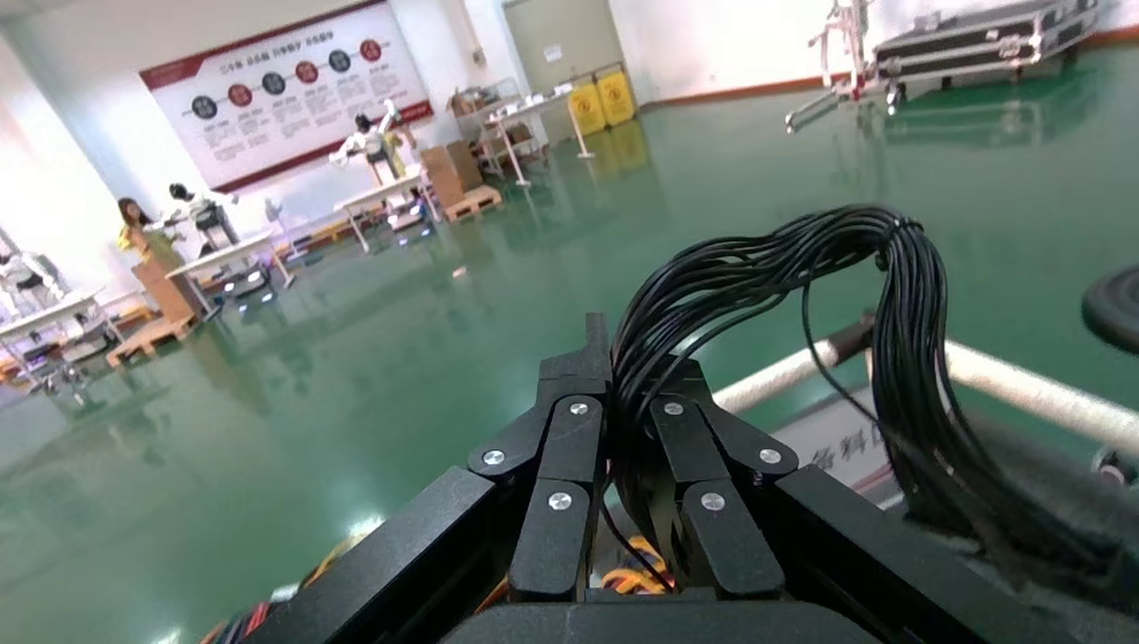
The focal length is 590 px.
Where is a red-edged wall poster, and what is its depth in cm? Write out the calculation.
Position in the image: (289, 86)
Edge pixels: (176, 131), (413, 60)
Apparent span = sqrt((413 - 176)^2 + (131 - 60)^2) = 247 px
Actual span ≈ 381.6 cm
Depth = focal length * actual span / apparent span = 590 * 381.6 / 247 = 911.5 cm
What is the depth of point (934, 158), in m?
4.82
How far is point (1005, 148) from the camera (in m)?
4.60
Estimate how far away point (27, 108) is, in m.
7.48
